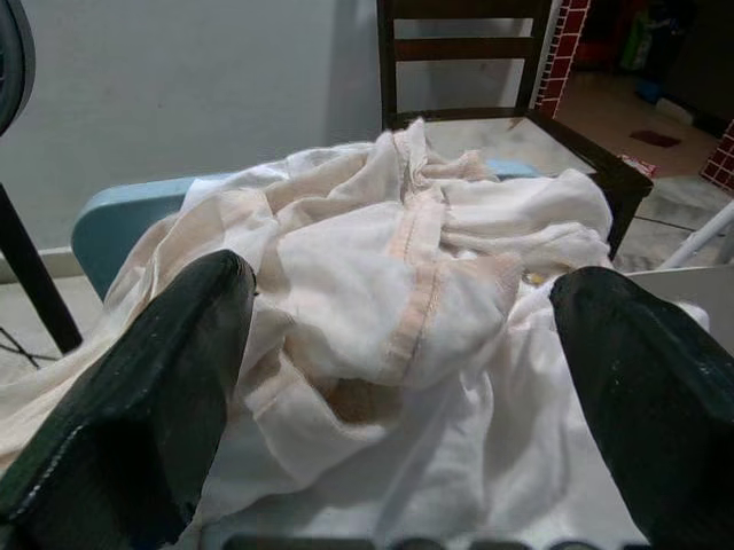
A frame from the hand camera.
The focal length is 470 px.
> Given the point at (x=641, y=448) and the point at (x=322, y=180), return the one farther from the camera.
The point at (x=322, y=180).
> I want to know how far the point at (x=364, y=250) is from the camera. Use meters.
0.131 m.
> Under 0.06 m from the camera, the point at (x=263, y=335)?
No.
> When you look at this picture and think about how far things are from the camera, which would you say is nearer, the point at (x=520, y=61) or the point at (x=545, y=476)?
The point at (x=545, y=476).
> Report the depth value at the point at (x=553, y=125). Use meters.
0.976 m.
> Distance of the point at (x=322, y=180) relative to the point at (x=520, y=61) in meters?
1.083 m.
